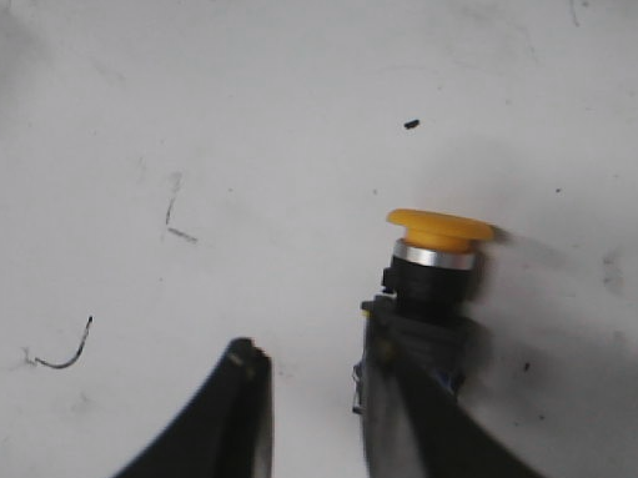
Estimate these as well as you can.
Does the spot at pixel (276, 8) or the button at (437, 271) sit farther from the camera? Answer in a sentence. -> Between the button at (437, 271) and the spot at pixel (276, 8), the one that lies farther from the camera is the spot at pixel (276, 8).
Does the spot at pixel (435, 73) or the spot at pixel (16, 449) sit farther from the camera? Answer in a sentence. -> Between the spot at pixel (16, 449) and the spot at pixel (435, 73), the one that lies farther from the camera is the spot at pixel (16, 449).
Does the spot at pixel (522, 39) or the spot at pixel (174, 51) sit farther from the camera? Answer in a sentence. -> Between the spot at pixel (174, 51) and the spot at pixel (522, 39), the one that lies farther from the camera is the spot at pixel (174, 51).
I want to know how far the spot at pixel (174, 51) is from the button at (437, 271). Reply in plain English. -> Straight-line distance, the spot at pixel (174, 51) to the button at (437, 271): 163 millimetres.
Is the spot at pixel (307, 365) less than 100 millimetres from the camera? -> No.
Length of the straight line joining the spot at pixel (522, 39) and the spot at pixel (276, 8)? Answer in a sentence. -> distance from the spot at pixel (522, 39) to the spot at pixel (276, 8) is roughly 105 millimetres
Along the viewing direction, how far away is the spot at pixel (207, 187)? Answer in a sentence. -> The estimated depth of the spot at pixel (207, 187) from the camera is 279 millimetres.
